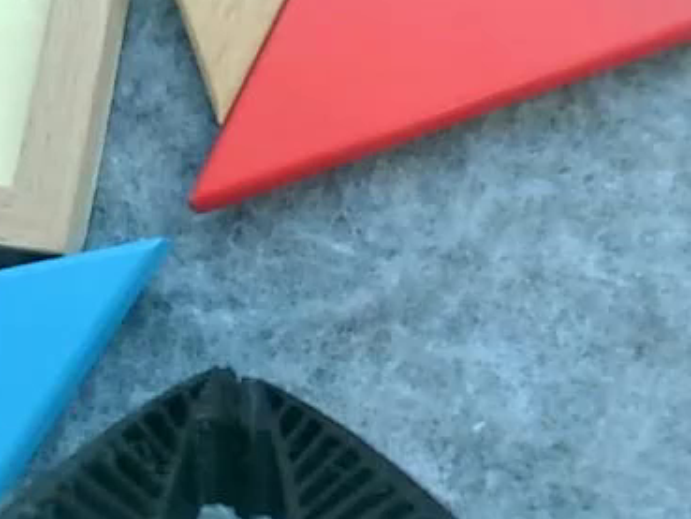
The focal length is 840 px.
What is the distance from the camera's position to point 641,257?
136mm

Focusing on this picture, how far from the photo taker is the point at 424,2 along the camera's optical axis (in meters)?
0.13

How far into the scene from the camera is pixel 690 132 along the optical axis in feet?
0.45

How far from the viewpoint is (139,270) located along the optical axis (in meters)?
0.13

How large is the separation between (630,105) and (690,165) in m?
0.01

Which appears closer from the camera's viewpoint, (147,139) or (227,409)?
(227,409)

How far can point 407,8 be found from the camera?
12.9 cm

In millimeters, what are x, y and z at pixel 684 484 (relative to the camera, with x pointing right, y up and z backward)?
(50, -33, -131)

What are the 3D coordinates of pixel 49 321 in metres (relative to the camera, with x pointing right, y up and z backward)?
(-0.045, -0.009, -0.127)

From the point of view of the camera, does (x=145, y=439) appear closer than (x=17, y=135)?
Yes

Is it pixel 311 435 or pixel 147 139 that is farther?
pixel 147 139

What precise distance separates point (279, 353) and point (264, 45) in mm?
48

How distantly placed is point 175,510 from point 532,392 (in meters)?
0.06

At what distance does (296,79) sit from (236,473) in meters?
0.06

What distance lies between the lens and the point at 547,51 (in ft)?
0.42

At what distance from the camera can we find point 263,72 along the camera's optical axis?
12.8 centimetres

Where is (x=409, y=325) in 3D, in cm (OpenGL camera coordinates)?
(1.0, -1.0, -13.4)

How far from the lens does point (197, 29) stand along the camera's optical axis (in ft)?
0.43

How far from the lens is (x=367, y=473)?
0.343 feet

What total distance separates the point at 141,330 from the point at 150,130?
33 mm
